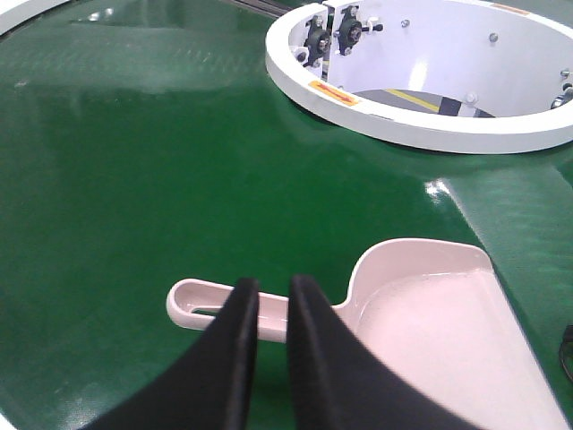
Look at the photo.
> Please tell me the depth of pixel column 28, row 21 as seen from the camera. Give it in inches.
34.7 inches
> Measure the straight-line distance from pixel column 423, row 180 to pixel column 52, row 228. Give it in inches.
16.4 inches
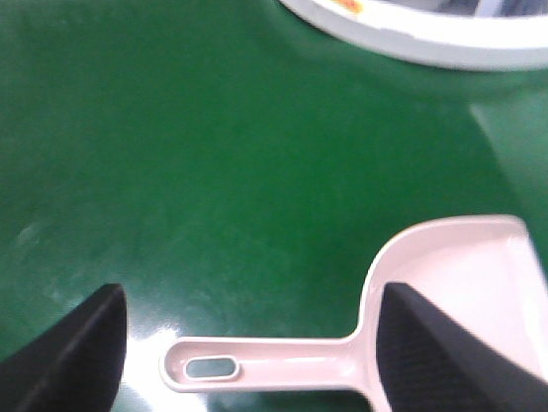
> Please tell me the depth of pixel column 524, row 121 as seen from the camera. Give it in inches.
19.5 inches
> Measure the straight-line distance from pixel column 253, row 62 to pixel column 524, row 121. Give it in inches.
11.2 inches
